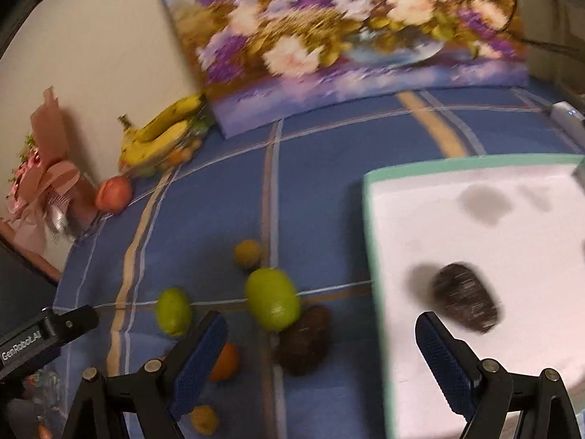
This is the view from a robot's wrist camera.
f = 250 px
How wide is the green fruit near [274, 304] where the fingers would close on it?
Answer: 1.5in
